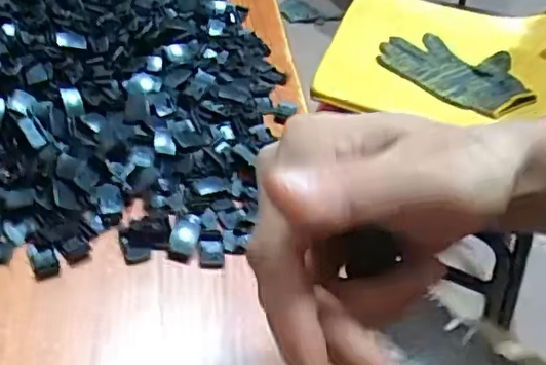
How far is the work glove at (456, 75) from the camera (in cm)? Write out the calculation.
Opposite edges: (375, 57), (536, 97)
True size ≈ 22.2 cm
Size in pixels = √((536 - 375)² + (97 - 57)²) = 166 px
Focal length ≈ 610 px
Distance = focal length × true size / size in pixels = 610 × 22.2 / 166 = 81.6 cm
